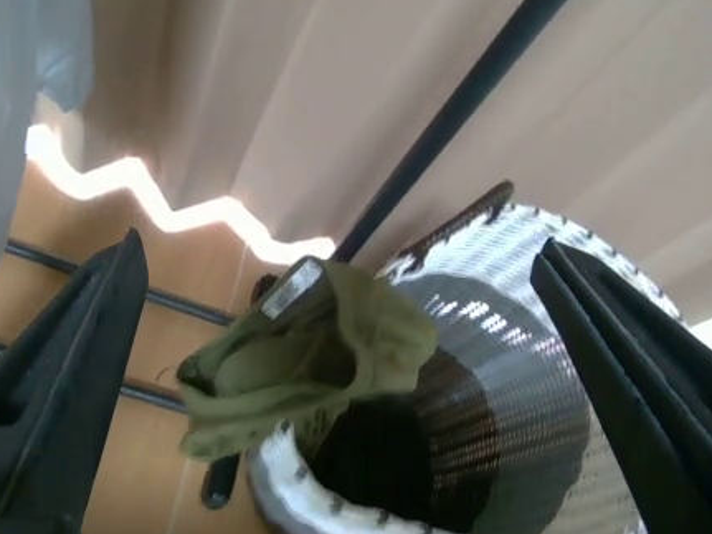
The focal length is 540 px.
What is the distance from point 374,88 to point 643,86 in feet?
1.044

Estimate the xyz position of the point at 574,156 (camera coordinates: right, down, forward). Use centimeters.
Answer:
(29.5, -15.0, 76.4)

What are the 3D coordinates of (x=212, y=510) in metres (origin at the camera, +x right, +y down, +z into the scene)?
(-0.192, 0.325, 0.690)

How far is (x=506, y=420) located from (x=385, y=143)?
0.439 m

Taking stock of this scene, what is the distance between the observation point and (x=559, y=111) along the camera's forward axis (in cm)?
69.9

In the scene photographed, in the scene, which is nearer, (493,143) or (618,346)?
(618,346)

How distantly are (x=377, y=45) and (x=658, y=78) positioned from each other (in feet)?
1.095

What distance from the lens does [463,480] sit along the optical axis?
84.9cm

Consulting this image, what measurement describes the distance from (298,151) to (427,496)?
22.62 inches

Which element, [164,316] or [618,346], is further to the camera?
[164,316]

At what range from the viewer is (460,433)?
2.849 feet

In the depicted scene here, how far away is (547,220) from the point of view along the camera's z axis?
0.612 metres

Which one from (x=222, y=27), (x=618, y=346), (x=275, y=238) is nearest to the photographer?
(x=618, y=346)

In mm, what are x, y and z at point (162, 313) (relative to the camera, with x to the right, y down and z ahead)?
(-280, 67, 752)

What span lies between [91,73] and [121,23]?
0.080 metres

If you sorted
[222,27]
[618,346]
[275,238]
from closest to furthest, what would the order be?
[618,346]
[222,27]
[275,238]

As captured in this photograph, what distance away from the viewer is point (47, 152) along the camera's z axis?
759 mm

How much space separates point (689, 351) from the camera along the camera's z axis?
0.350 ft

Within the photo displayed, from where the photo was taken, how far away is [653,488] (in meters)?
0.111

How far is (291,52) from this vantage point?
2.028ft

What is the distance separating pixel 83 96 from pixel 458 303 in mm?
549

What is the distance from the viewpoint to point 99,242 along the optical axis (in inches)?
29.73

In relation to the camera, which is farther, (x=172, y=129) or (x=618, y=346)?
(x=172, y=129)
